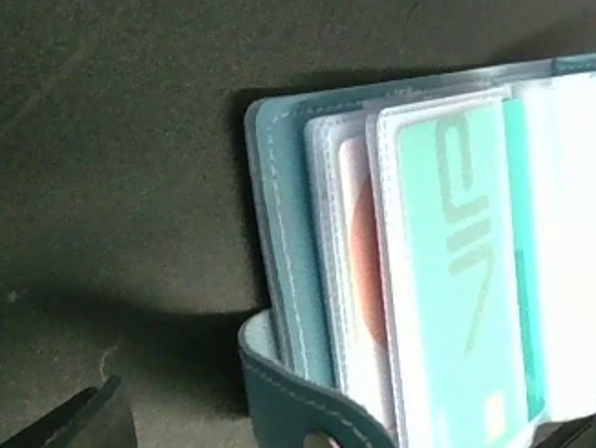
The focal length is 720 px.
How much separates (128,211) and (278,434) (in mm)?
46

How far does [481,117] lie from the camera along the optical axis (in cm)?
16.4

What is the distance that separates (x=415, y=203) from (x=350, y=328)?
29 mm

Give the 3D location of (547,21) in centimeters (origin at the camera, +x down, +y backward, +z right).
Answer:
(-6.0, -20.5, 7.4)

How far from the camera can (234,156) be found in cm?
14.0

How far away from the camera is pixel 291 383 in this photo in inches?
4.48

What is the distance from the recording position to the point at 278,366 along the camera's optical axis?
0.119 meters

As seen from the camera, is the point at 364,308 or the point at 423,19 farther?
the point at 423,19

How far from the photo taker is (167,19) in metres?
0.129

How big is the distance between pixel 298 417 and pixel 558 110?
0.388 feet

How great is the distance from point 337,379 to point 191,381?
3.0 centimetres

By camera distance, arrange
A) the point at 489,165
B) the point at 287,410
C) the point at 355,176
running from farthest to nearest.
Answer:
the point at 489,165 > the point at 355,176 > the point at 287,410

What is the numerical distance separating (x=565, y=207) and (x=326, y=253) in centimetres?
8.5

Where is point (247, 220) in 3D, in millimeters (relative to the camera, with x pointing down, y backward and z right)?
(-1, -143, -10)

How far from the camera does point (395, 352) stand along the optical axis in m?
0.148

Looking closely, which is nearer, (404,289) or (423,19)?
(404,289)

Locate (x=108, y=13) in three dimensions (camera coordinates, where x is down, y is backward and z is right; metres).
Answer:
(-0.036, -0.122, -0.032)

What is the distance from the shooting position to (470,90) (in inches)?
6.64

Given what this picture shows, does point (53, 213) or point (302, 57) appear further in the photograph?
point (302, 57)

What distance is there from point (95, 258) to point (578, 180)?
0.133 metres

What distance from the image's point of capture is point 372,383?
149 millimetres

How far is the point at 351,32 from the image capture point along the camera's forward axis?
6.17 inches

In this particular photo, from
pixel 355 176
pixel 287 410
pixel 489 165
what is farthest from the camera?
pixel 489 165
